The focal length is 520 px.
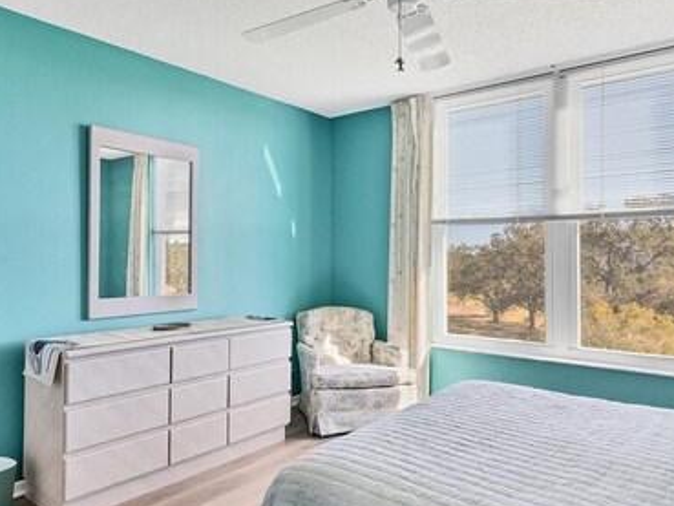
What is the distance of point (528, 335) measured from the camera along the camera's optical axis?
3.91m

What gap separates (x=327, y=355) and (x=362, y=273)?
0.85m

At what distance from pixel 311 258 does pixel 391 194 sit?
0.90 meters

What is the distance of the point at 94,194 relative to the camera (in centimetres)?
298

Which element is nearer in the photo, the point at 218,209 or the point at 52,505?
the point at 52,505

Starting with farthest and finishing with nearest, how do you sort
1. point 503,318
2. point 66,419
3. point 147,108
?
point 503,318 → point 147,108 → point 66,419

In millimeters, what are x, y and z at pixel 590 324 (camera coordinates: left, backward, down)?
(-1682, -3696, 486)

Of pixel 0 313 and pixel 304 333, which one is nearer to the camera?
pixel 0 313

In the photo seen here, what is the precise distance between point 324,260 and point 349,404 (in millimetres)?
1465

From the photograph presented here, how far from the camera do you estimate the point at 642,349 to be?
3535 mm

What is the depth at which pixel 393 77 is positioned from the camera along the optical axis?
3.84 meters

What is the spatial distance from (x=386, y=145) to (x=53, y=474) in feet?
11.3

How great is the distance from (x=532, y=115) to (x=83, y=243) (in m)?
3.16

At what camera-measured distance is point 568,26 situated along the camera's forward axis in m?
3.10

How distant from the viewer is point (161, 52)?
3254 millimetres

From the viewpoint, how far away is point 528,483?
5.03 feet

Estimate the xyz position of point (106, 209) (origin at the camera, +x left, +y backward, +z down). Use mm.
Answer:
(1396, -3054, -264)

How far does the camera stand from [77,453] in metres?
2.42

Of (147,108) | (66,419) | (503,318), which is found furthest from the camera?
(503,318)

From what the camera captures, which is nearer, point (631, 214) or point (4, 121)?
point (4, 121)

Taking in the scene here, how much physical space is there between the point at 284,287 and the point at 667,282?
8.71 ft

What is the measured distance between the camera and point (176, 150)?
3463mm

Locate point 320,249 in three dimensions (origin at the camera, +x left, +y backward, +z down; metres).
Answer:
(0.17, -4.76, -0.03)
